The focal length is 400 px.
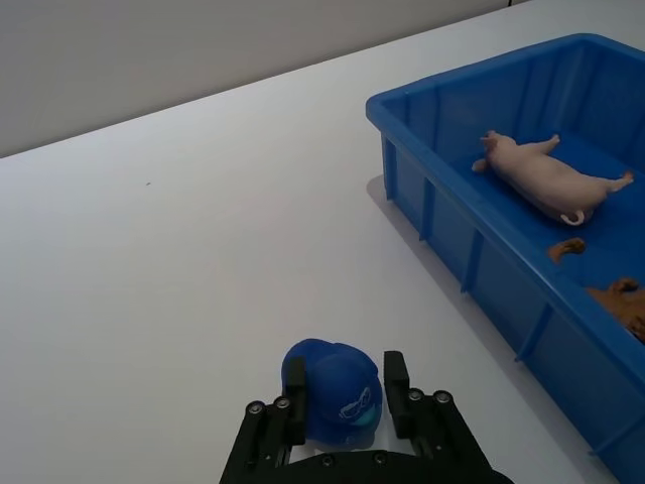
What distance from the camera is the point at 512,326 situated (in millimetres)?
186

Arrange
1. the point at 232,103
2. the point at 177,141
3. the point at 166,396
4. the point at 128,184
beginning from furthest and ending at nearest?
1. the point at 232,103
2. the point at 177,141
3. the point at 128,184
4. the point at 166,396

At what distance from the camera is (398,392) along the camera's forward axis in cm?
15.5

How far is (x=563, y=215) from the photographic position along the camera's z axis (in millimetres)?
230

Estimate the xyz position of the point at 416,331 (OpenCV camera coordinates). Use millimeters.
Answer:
(49, 50, 210)

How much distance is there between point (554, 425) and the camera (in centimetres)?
17.1

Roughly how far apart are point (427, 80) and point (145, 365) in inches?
9.16

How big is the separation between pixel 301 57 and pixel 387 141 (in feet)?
0.902

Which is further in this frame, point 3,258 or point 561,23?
point 561,23

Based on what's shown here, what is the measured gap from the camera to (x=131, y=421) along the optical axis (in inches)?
7.40

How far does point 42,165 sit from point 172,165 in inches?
5.05

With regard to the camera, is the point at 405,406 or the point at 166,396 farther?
the point at 166,396

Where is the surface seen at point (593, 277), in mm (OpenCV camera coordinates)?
(145, 23, 212)

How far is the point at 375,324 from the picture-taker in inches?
8.48

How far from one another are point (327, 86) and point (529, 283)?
0.321 metres

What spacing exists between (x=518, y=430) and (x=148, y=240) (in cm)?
24.5

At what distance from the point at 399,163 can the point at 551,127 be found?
0.150 metres

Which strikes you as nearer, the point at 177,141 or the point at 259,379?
the point at 259,379

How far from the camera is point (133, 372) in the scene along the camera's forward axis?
20.6 centimetres

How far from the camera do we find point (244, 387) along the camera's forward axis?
197 millimetres

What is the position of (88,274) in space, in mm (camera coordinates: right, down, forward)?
(-153, 25, 256)

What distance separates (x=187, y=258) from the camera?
0.850 feet

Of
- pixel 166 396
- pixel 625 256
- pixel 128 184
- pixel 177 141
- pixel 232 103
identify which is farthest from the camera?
pixel 232 103
